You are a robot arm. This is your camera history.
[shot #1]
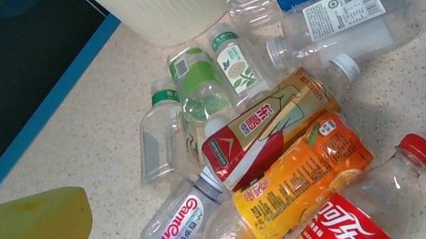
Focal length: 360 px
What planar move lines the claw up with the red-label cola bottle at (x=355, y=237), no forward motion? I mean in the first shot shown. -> Right 6.7 cm / down 15.0 cm.
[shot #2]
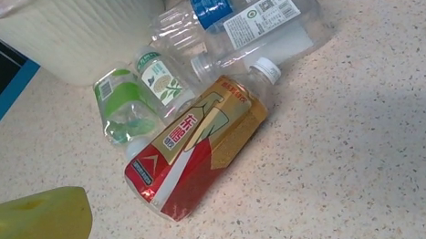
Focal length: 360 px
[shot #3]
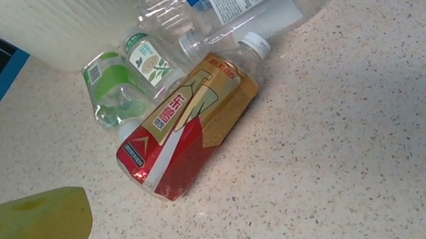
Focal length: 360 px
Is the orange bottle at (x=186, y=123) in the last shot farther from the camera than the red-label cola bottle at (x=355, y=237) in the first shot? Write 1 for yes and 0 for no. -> 1
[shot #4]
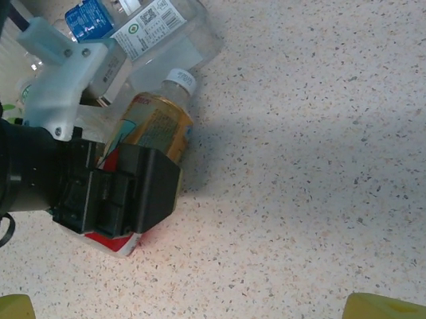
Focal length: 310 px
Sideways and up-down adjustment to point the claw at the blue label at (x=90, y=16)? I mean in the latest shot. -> Left 11.3 cm / up 10.0 cm.
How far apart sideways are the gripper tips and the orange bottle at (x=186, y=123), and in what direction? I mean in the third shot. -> Left 6.9 cm.
